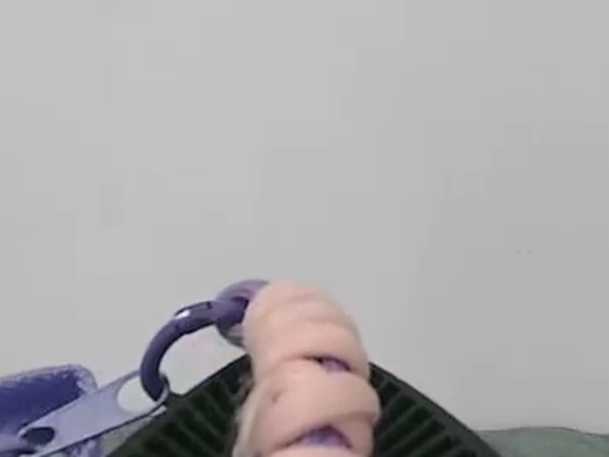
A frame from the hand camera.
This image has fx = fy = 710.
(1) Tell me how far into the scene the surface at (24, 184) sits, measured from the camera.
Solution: 49.1 cm
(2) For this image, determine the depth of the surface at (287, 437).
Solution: 9.8 cm
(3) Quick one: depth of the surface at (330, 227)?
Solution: 47.6 cm
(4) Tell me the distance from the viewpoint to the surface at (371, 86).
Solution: 45.5 cm
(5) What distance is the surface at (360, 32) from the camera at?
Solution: 44.8 cm
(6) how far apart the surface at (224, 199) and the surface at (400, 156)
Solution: 12.0 cm
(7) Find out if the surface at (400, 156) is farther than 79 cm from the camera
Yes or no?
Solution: no
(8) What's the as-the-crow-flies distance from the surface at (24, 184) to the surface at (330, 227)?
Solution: 20.3 cm
